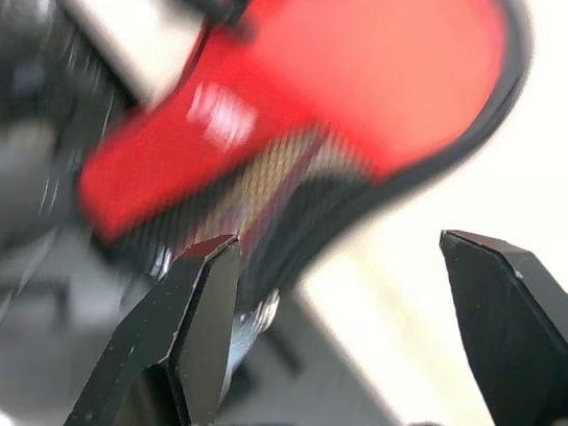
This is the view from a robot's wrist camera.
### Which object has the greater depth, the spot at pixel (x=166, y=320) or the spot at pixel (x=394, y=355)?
The spot at pixel (x=394, y=355) is deeper.

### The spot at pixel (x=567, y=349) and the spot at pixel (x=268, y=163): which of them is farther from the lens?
The spot at pixel (x=268, y=163), by depth.

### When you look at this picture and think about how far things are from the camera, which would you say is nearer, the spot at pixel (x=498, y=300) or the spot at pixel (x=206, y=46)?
I'd say the spot at pixel (x=498, y=300).

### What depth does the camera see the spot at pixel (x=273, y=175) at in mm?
The spot at pixel (x=273, y=175) sits about 199 mm away.

